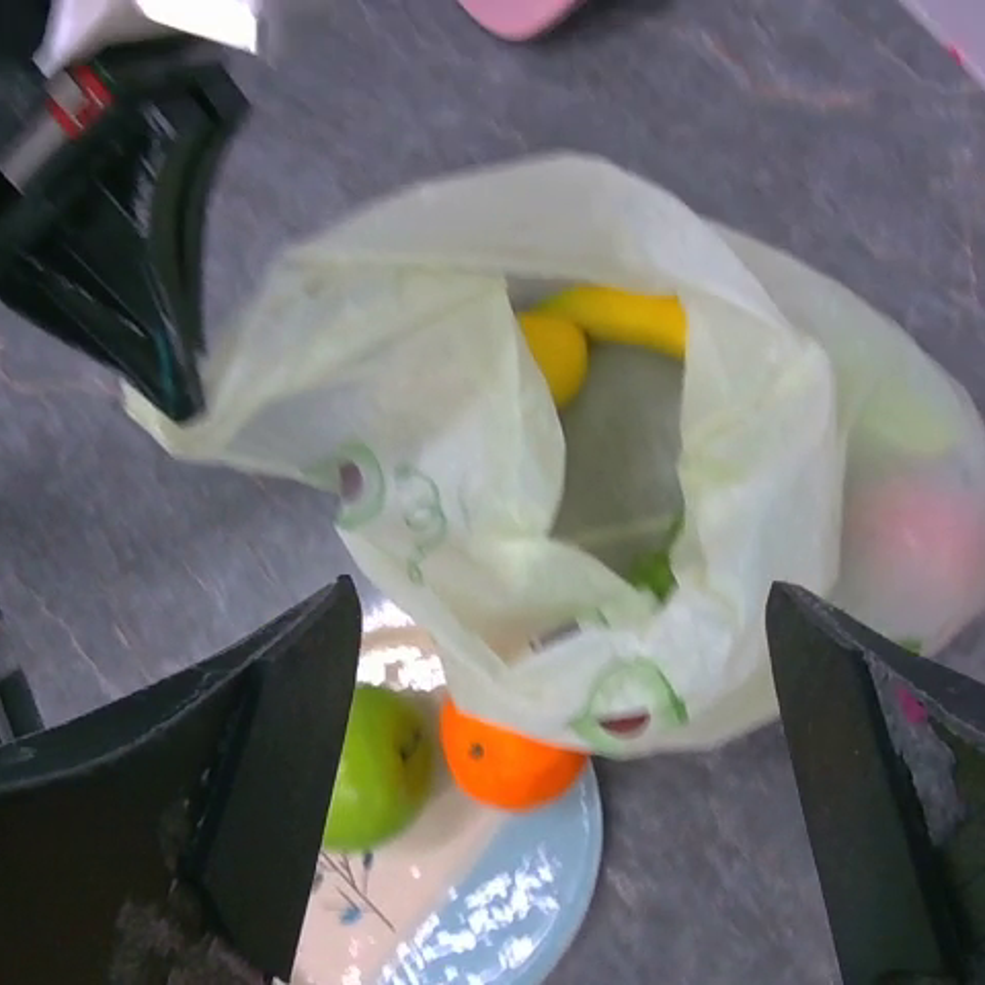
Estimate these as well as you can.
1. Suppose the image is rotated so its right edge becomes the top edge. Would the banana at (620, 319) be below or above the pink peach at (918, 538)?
Below.
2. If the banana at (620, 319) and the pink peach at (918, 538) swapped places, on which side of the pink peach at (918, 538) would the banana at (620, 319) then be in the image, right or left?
Right.
